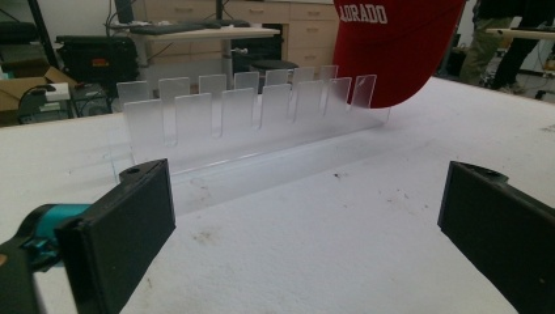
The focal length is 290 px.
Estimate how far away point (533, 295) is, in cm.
6.5
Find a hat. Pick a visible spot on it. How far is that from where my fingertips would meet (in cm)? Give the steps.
Where the fingertips would meet: at (301, 175), depth: about 11.4 cm
Hat: at (395, 33), depth: about 29.8 cm
Forward = object depth - fingertip depth = 29.8 - 11.4 = 18.4 cm
Right of the fingertips: about 11.5 cm
Down from the fingertips: about -13.8 cm
Distance = sqrt(forward^2 + right^2 + down^2) = sqrt(18.4^2 + 11.5^2 + (-13.8)^2) = 25.7 cm
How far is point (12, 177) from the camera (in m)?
0.239
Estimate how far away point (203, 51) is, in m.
2.265
